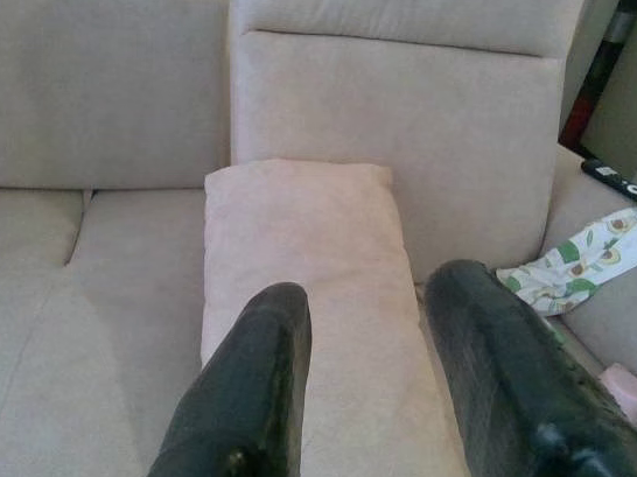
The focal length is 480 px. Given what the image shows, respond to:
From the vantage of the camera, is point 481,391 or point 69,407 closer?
point 481,391

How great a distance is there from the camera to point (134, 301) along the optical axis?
0.733m

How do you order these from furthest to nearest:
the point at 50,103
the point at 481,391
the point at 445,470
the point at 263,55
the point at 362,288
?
the point at 50,103 → the point at 263,55 → the point at 362,288 → the point at 445,470 → the point at 481,391

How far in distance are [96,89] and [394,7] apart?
1.896ft

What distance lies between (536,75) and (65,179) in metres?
0.905

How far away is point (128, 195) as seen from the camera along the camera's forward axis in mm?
997

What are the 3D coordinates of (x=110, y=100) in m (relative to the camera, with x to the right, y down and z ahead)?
(-0.401, -0.265, 0.929)

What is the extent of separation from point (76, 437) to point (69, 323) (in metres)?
0.195

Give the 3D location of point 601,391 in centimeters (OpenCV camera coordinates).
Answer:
(3.7, 2.0, 6.2)

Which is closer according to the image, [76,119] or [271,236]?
[271,236]

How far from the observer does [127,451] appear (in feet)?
1.725

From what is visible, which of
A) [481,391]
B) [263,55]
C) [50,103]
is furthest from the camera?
[50,103]

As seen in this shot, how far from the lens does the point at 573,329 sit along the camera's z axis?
2.686 ft

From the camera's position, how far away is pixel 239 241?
605 millimetres

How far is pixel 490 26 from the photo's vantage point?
30.06 inches

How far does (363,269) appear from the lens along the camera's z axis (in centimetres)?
57.8

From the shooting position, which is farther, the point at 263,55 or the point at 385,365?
the point at 263,55

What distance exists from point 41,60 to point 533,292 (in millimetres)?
980

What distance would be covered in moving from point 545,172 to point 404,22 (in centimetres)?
37.5

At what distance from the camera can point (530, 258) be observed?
88.6cm

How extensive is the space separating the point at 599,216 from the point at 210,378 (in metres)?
0.937

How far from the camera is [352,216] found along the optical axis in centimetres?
63.0

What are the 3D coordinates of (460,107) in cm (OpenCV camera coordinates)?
(23.4, -21.5, 78.6)
